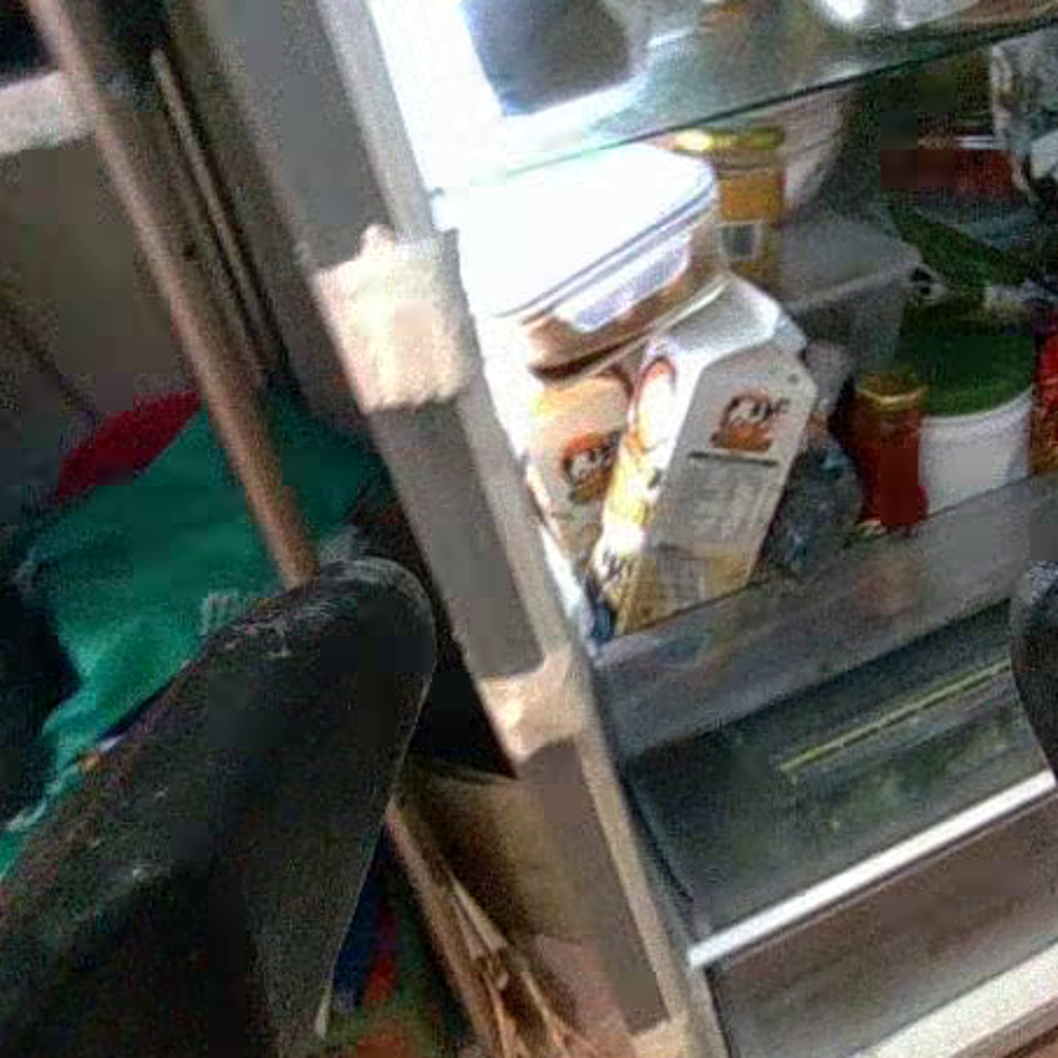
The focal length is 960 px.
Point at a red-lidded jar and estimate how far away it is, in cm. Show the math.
Position in the image: (881, 421)
Edges: (881, 370), (885, 529)
Size in the image = √((885 - 881)² + (529 - 370)²) = 159 px
Physical size ≈ 9.3 cm
Distance from the camera = focal length · physical size / size in the image = 960 · 9.3 / 159 = 56.2 cm
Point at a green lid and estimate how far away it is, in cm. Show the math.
Position in the image: (975, 367)
Edges: (908, 363), (1031, 381)
Size in the image = √((1031 - 908)² + (381 - 363)²) = 124 px
Physical size ≈ 7.4 cm
Distance from the camera = focal length · physical size / size in the image = 960 · 7.4 / 124 = 57.3 cm
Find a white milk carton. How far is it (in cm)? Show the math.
Position in the image: (720, 407)
Edges: (654, 619), (756, 289)
Size in the image = √((756 - 654)² + (619 - 289)²) = 345 px
Physical size ≈ 18.1 cm
Distance from the camera = focal length · physical size / size in the image = 960 · 18.1 / 345 = 50.4 cm
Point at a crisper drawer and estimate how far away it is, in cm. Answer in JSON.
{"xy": [846, 979], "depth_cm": 61.5}
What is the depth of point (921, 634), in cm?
62.3
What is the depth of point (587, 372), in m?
0.473
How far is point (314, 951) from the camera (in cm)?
7.5
